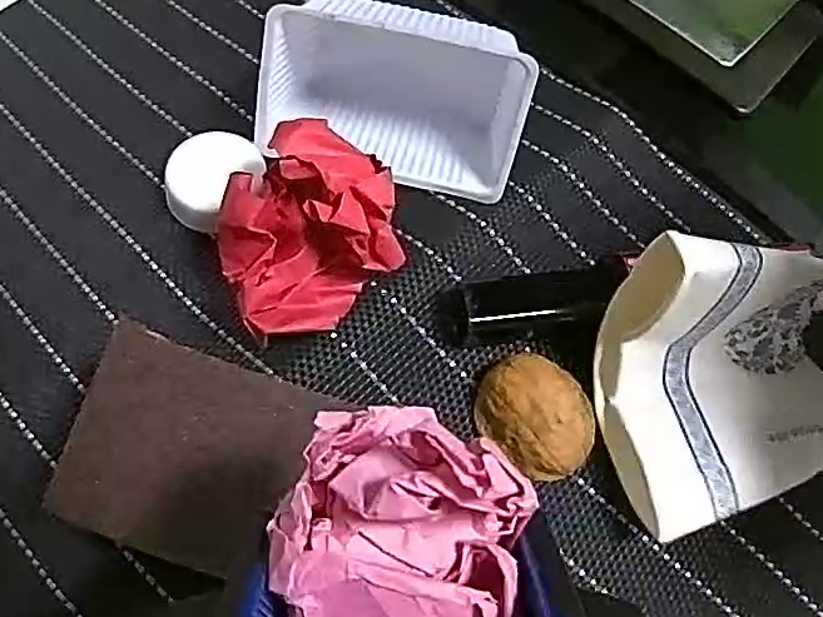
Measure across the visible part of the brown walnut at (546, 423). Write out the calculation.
True span ≈ 3.8 cm
Endpoints: (486, 367), (586, 461)
Span in the image = √((586 - 486)² + (461 - 367)²) = 137 px
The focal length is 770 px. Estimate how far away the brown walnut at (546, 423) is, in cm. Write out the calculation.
Distance = focal length × true span / span in the image = 770 × 3.8 / 137 = 21.4 cm
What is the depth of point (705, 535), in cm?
20.7
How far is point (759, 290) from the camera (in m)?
0.193
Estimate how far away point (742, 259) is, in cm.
18.2
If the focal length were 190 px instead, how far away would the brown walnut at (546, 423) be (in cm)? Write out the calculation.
Distance = focal length × true span / span in the image = 190 × 3.8 / 137 = 5.3 cm
